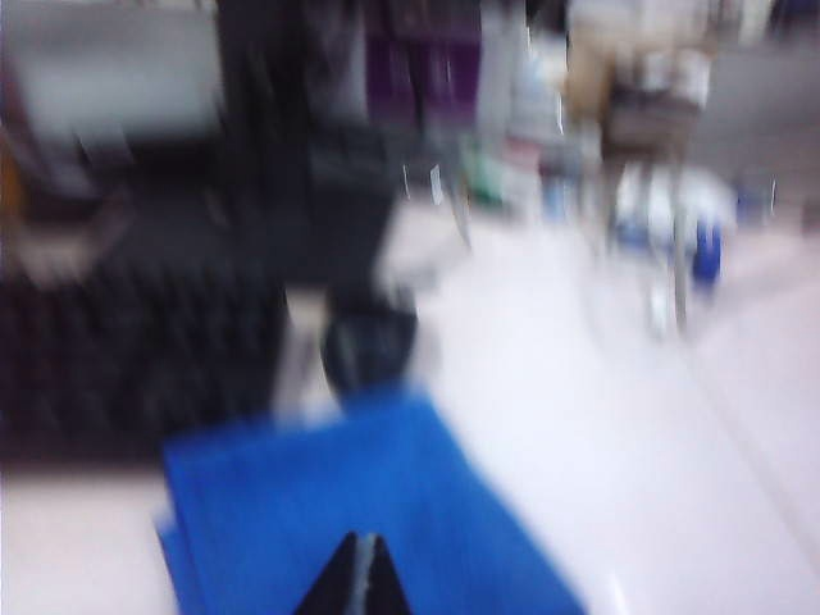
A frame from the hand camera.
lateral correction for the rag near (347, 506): Left.
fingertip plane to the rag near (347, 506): 13.3 centimetres.
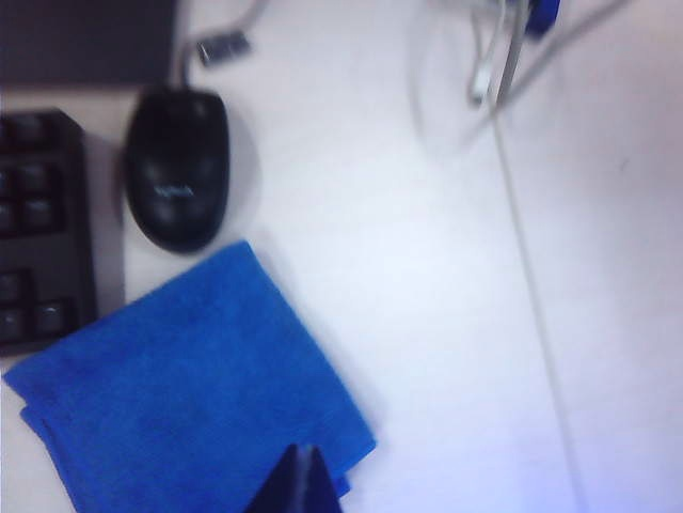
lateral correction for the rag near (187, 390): Left.
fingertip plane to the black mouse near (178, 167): 20.9 centimetres.
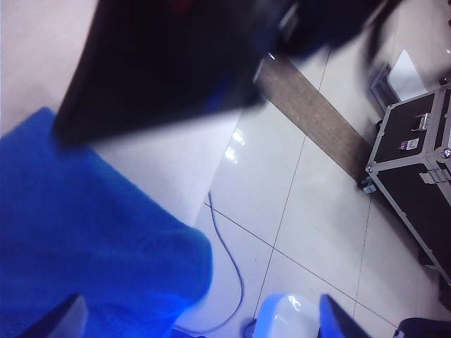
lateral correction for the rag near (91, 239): Left.
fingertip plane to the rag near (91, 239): 8.1 centimetres.
